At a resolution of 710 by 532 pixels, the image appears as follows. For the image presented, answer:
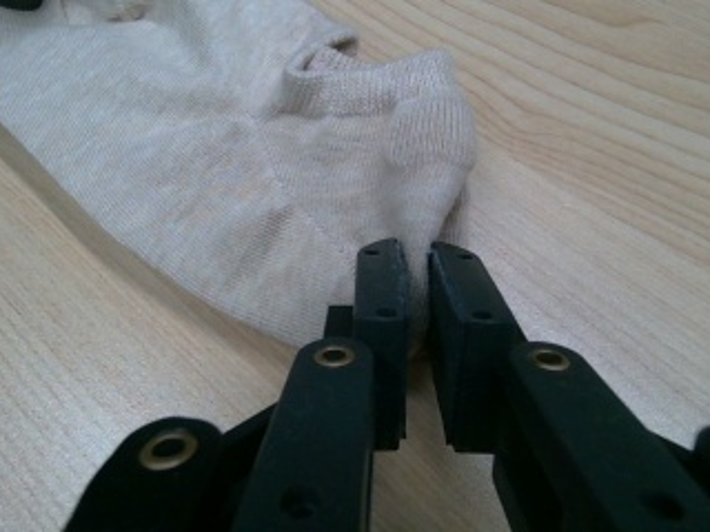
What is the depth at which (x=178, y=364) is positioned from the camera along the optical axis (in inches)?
4.49

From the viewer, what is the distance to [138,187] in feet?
0.382

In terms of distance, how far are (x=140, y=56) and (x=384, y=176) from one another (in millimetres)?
89

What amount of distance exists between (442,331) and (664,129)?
108 millimetres

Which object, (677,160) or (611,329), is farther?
(677,160)

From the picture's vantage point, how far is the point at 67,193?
133mm

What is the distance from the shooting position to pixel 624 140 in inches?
5.41

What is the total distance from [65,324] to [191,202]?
45mm

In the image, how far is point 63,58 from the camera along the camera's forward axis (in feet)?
0.475

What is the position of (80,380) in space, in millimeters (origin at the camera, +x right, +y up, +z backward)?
(-63, -27, -113)

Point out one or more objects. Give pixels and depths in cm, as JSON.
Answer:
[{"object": "ribbed cuff", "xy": [391, 100], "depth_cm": 12.5}]

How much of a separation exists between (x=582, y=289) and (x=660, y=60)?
92mm

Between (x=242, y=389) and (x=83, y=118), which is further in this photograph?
(x=83, y=118)

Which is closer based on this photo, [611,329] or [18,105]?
[611,329]

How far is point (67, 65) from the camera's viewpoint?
0.471 ft

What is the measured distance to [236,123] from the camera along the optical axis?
0.125 metres

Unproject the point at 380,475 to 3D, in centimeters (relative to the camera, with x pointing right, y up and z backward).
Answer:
(0.5, -4.4, -10.1)

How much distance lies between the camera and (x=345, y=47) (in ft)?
0.506
